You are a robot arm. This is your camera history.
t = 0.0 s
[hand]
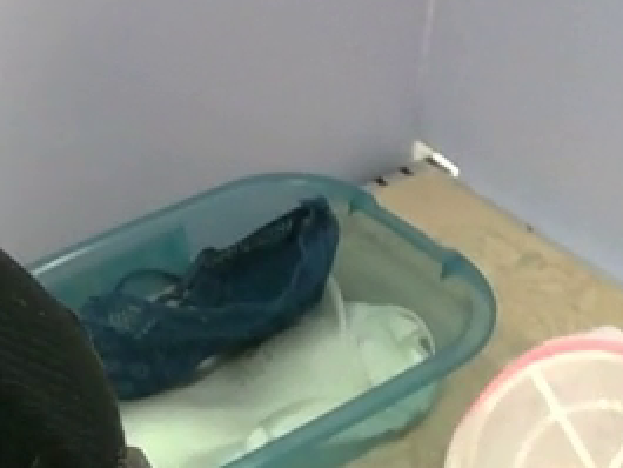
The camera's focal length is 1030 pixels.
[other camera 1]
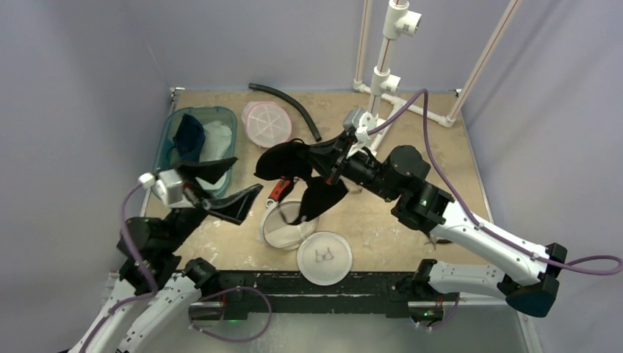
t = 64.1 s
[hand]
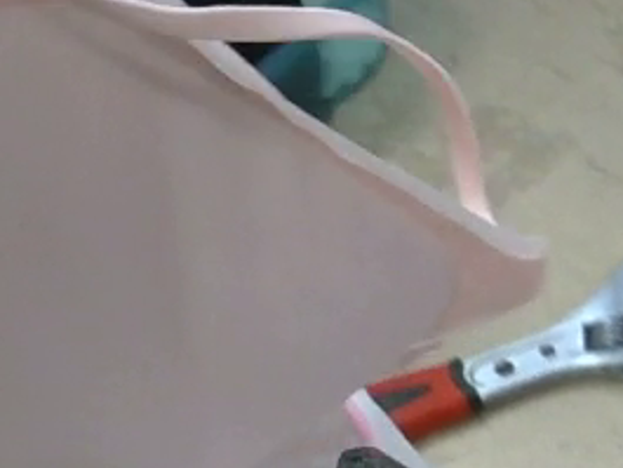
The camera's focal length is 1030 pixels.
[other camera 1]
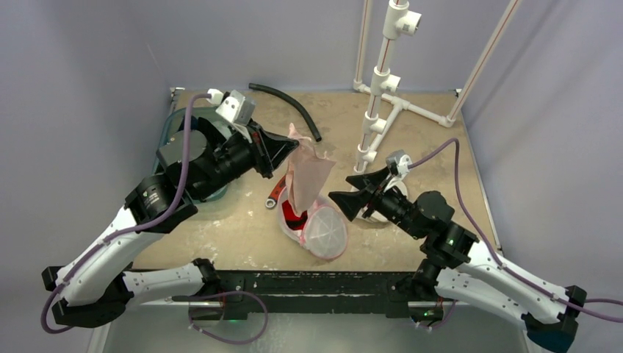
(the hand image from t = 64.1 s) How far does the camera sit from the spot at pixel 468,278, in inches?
8.7
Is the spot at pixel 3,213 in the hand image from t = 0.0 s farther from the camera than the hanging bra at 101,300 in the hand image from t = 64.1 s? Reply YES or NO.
YES.
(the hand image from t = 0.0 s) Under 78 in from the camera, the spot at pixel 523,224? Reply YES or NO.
YES.
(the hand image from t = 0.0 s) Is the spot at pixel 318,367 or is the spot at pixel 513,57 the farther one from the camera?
spot at pixel 513,57
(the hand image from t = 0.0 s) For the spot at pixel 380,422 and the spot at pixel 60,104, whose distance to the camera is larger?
spot at pixel 60,104
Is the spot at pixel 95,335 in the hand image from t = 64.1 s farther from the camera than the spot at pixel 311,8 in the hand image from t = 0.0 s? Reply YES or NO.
NO.
